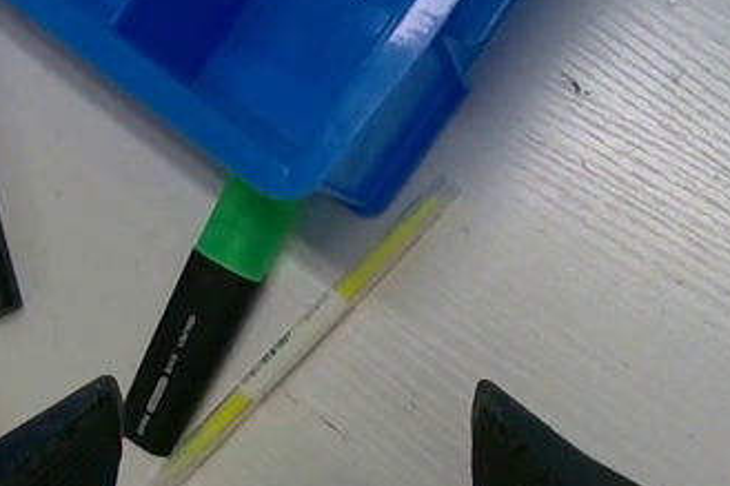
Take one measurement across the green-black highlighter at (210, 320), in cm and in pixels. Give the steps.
True size ≈ 2.6 cm
Edge pixels: (168, 300), (236, 333)
Size in the image = √((236 − 168)² + (333 − 300)²) = 76 px
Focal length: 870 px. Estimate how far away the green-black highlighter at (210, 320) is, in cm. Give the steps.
Distance = focal length × true size / size in the image = 870 × 2.6 / 76 = 29.8 cm
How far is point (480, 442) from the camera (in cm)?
13.7
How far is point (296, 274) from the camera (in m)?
0.304
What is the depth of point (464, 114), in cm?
28.7
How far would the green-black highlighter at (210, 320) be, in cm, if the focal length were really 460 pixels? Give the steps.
Distance = focal length × true size / size in the image = 460 × 2.6 / 76 = 15.7 cm
